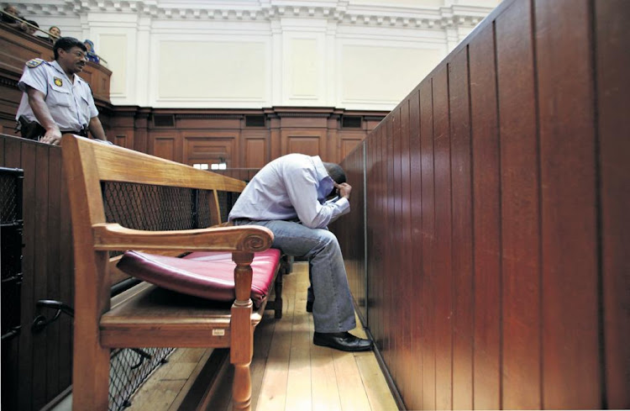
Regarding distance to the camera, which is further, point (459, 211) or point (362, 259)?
point (362, 259)

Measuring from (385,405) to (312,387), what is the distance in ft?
0.89

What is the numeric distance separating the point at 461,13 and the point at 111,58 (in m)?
5.40

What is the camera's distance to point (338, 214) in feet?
4.70

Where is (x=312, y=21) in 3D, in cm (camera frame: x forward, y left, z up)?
(422, 3, 274)

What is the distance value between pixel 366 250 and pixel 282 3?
13.8 feet

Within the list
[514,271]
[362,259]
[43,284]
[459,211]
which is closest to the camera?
[514,271]

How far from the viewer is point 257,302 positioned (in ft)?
2.55

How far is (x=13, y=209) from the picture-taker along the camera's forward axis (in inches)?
31.9

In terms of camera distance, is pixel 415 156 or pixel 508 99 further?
pixel 415 156

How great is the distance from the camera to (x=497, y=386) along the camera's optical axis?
1.55 feet

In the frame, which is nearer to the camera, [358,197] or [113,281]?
[113,281]

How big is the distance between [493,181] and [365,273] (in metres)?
1.13

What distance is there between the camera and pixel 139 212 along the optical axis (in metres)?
1.30

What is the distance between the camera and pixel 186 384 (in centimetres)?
110

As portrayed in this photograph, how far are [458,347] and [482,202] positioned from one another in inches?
12.5

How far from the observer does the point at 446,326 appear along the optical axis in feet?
2.11

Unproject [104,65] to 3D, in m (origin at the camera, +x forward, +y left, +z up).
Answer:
(4.15, 3.08, 2.04)

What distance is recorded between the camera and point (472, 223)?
0.55 meters

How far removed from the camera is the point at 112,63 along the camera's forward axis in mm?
4172

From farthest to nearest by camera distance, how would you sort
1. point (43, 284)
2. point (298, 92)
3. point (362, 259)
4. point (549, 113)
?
point (298, 92) → point (362, 259) → point (43, 284) → point (549, 113)

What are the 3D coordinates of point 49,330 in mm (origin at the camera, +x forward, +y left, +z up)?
(971, 908, -429)

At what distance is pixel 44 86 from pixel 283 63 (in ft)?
10.3
